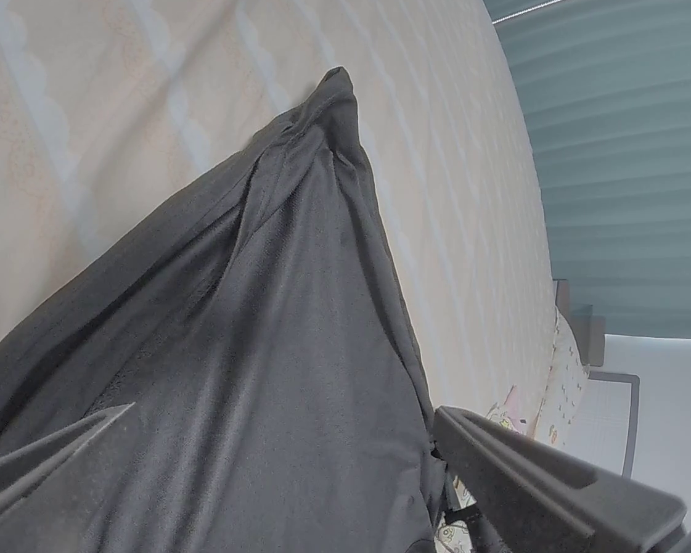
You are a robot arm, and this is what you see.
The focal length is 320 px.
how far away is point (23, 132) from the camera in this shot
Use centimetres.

8.7 centimetres

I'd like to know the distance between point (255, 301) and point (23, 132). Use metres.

0.151 metres

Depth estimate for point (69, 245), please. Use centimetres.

10.9 centimetres

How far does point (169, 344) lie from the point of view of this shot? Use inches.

5.8 inches

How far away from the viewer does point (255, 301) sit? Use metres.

0.184 metres

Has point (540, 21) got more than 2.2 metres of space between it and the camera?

Nope

